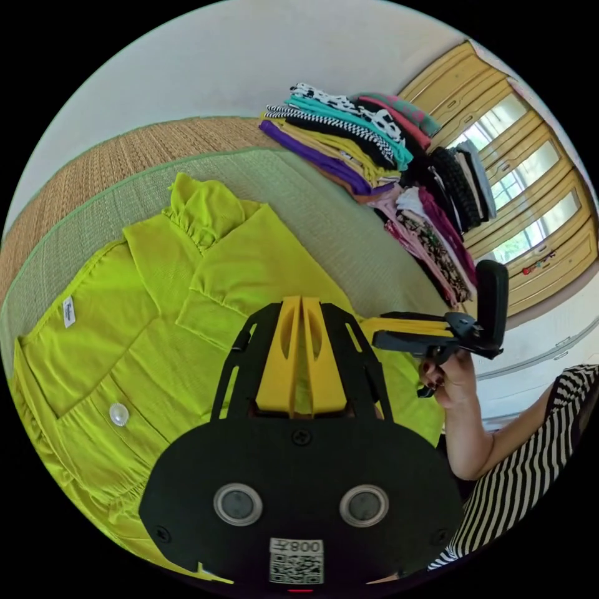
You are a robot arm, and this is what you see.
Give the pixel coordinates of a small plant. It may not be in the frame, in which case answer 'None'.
None
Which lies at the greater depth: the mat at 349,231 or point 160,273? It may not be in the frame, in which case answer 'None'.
mat at 349,231
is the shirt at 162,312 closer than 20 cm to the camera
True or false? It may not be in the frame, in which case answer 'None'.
True
